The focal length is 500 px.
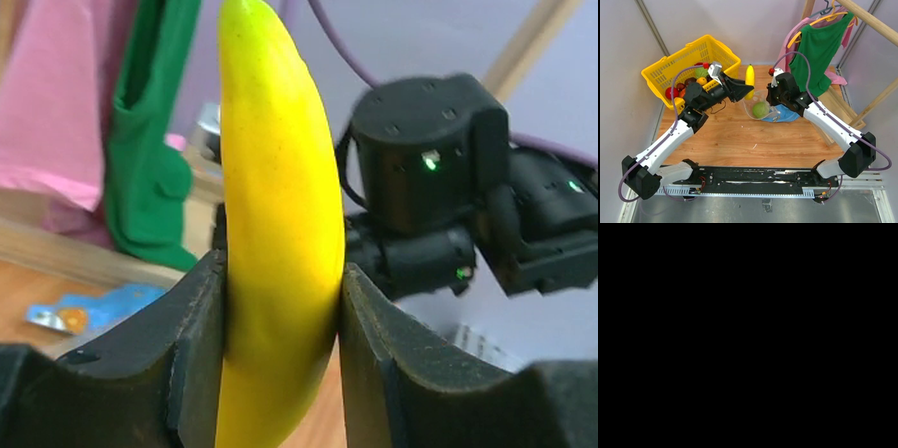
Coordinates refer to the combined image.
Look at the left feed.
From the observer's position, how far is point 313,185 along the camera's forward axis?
11.4 centimetres

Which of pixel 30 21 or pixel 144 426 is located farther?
pixel 30 21

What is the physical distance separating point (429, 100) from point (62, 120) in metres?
0.292

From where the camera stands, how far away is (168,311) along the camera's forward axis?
0.098 m

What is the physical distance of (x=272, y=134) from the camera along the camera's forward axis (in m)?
0.109

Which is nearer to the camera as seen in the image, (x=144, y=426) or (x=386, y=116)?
(x=144, y=426)

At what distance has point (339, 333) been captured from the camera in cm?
13.3

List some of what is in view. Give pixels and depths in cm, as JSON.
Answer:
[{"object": "banana", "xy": [276, 228], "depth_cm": 11.5}]

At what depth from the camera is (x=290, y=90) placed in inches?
4.23

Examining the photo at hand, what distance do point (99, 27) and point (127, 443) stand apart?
37.7 cm

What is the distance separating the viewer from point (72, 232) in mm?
579

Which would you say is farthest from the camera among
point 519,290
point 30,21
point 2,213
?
point 2,213

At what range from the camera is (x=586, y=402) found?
0.110ft

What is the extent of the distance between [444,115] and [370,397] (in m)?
0.174

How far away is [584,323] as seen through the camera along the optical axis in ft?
2.627

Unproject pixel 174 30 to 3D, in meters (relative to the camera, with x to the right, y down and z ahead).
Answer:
(-0.098, -0.153, 0.386)

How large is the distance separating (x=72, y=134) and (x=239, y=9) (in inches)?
13.22

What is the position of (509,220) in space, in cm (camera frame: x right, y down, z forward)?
(10.9, -0.2, 26.1)
